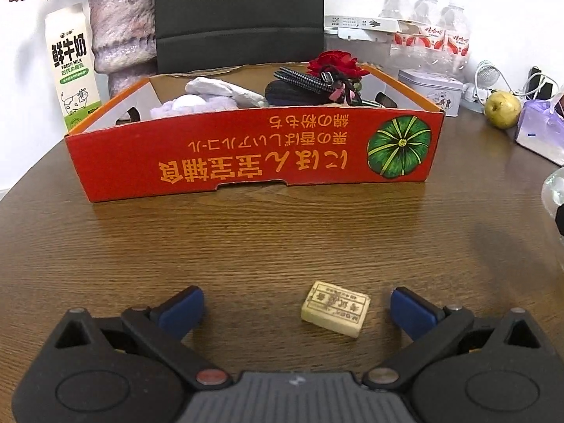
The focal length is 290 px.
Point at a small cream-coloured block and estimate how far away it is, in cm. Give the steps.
Pixel: (335, 308)
Edges: (305, 299), (365, 318)
Span in the image = sqrt((365 - 305)^2 + (318 - 299)^2) = 63 px
Actual span: about 3.2 cm
Distance = focal length * actual span / span in the image = 290 * 3.2 / 63 = 14.7 cm
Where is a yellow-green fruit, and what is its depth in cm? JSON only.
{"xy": [503, 109], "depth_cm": 38.1}
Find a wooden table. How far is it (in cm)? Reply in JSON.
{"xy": [260, 240], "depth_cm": 19.6}
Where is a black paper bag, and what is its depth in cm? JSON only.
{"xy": [239, 9], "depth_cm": 33.4}
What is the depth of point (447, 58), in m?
0.441
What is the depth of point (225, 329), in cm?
14.3
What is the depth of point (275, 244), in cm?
19.3
